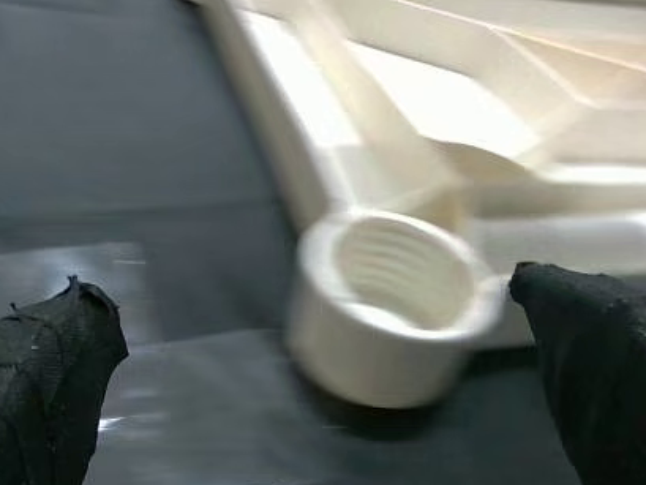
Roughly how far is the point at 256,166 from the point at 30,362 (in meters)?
0.251

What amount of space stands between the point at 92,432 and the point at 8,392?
0.024 metres

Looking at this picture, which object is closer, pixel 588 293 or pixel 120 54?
pixel 588 293

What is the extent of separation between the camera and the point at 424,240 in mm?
215

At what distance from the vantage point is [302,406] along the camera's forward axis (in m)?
0.208

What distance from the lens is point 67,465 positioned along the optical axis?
0.258ft

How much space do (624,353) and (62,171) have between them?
10.20 inches

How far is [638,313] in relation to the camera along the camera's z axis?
0.081 m

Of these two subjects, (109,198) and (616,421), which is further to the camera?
(109,198)

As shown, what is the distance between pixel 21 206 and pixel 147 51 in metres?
0.168

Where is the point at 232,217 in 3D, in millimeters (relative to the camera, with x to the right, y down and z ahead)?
(-40, -11, 282)

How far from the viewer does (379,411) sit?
21.1 centimetres

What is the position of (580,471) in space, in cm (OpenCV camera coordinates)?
(3.5, 3.2, 9.1)

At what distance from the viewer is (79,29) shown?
1.304 ft

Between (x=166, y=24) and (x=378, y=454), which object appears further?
(x=166, y=24)

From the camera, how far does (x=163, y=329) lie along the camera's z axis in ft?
0.728

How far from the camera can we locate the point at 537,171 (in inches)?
10.02

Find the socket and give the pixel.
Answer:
[389, 308]
